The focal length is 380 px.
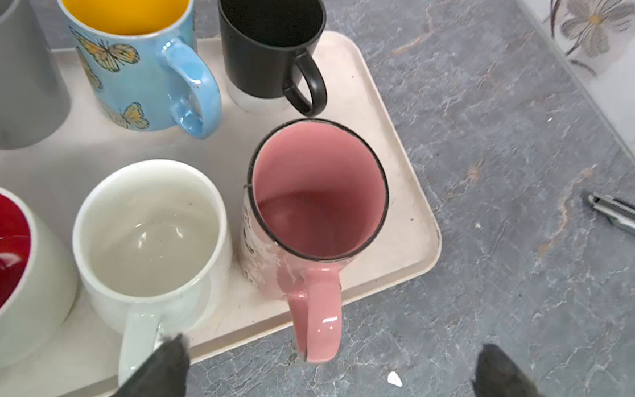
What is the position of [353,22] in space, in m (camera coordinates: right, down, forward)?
(0.046, -0.208, 0.455)

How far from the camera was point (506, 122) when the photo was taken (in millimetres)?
453

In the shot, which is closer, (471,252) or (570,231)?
(471,252)

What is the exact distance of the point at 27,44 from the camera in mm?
245

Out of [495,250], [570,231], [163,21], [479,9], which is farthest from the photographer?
[479,9]

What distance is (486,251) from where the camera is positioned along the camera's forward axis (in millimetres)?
379

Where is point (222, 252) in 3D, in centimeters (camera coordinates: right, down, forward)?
(-5.7, 2.9, 24.0)

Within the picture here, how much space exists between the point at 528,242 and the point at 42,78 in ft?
1.479

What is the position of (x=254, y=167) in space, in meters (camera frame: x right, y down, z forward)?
(-0.036, -0.018, 0.222)

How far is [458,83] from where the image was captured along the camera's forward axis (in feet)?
1.504

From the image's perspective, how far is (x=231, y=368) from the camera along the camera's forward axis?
29.4 cm

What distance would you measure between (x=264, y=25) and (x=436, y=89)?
22.1 centimetres

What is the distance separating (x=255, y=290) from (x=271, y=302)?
0.049 feet

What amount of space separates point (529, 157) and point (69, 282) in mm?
458

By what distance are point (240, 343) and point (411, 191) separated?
0.200 meters

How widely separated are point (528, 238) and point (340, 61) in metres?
0.268

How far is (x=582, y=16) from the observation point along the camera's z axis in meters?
0.562

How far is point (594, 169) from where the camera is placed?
0.459 meters

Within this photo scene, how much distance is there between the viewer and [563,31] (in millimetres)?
596

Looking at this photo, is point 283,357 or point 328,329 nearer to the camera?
point 328,329

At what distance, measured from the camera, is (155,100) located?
0.295m

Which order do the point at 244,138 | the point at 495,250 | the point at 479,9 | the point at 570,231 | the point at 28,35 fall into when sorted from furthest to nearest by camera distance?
the point at 479,9, the point at 570,231, the point at 495,250, the point at 244,138, the point at 28,35

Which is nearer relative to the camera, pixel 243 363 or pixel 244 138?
pixel 243 363
